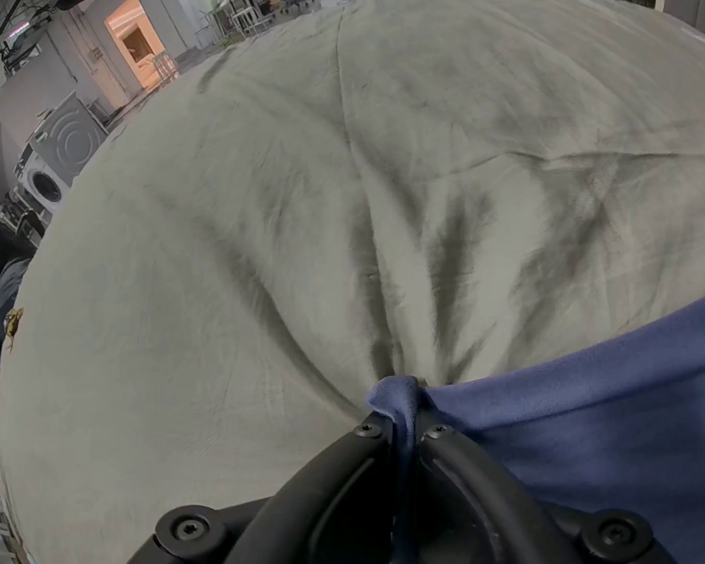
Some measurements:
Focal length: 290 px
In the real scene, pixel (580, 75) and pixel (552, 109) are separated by 84 mm, point to point.
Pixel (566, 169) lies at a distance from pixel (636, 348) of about 93 mm.
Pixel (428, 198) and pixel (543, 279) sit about 61 mm from each other.
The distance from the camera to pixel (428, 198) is 126 mm.
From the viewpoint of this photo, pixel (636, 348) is 69 mm away.
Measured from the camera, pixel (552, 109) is 134 mm away.
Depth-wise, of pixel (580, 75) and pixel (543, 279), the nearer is pixel (543, 279).
